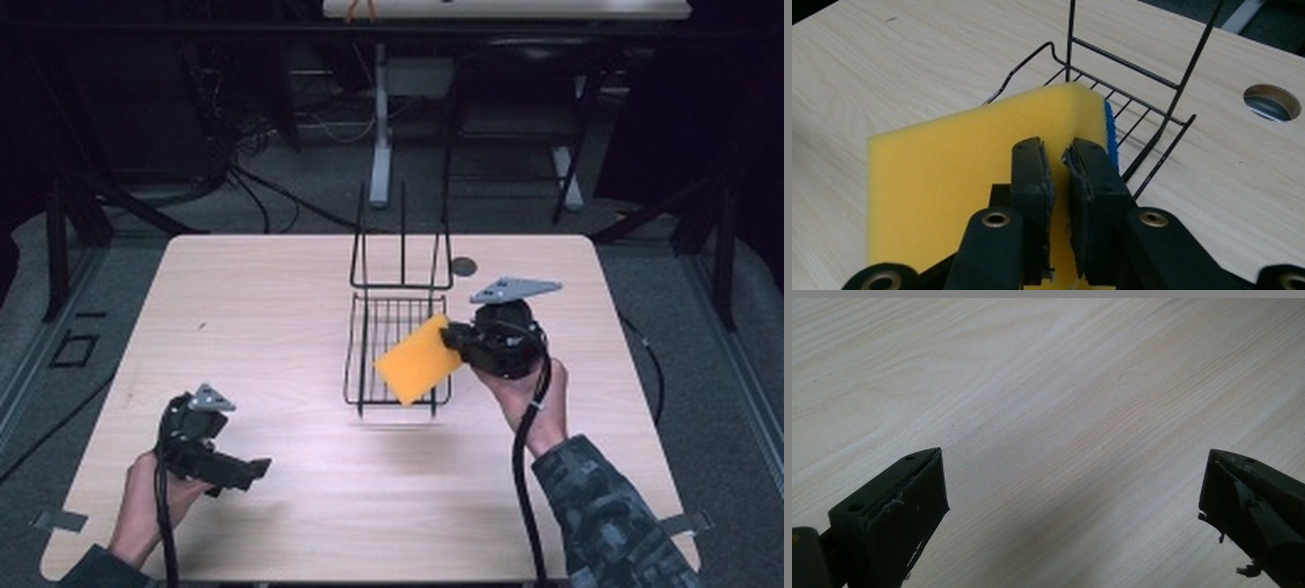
point column 982, row 282 further than 3.4 centimetres from cam
True or false?
=> true
Which sits further from the lens, point column 1158, row 17 or the sponge at column 944, row 186?
=> point column 1158, row 17
Where along the depth axis is point column 1304, row 79, counting from the camera (centimeters)?
=> 36.7
Figure out whether point column 1016, row 24 or point column 978, row 230 is nearer the camera.
=> point column 978, row 230
point column 1132, row 81 vs point column 1004, row 133, which is further away
=> point column 1132, row 81
From point column 1158, row 17, how far is the sponge at column 944, row 186 (centimeters)?
=> 38.4
